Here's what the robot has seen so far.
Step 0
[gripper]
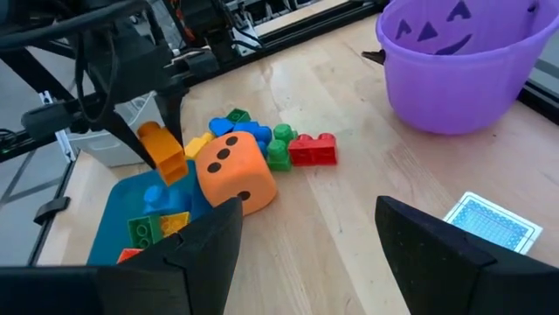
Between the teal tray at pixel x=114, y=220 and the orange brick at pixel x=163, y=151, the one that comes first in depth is the orange brick.
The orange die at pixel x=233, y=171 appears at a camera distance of 319 millimetres.
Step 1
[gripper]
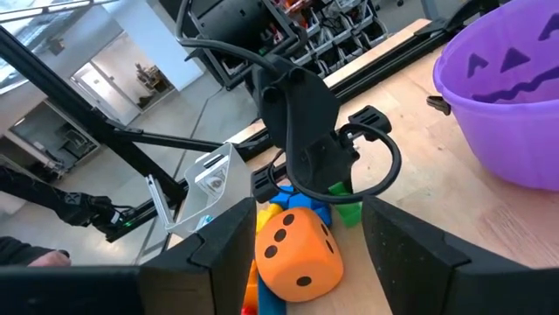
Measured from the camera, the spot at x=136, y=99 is 5254 millimetres away.
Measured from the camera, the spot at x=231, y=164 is 559 millimetres away.
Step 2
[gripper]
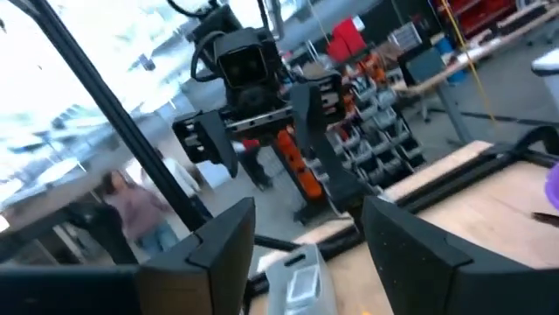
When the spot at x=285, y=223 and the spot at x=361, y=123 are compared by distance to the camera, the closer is the spot at x=361, y=123.
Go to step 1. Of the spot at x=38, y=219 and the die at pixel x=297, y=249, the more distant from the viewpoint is the spot at x=38, y=219.
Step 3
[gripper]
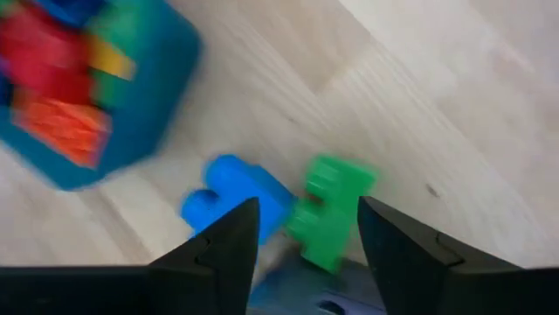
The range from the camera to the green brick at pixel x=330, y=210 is 167 millimetres.
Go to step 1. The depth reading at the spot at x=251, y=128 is 810 millimetres.
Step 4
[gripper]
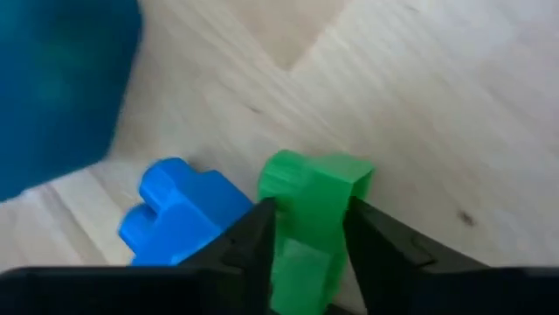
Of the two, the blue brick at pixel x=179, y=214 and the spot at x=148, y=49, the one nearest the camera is the blue brick at pixel x=179, y=214.
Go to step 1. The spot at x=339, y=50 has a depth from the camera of 2083 millimetres.
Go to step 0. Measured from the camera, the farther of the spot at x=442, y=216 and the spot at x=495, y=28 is the spot at x=495, y=28.
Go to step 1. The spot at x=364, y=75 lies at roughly 629 millimetres from the camera.
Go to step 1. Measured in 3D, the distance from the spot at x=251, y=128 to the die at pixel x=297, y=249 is 554 millimetres.
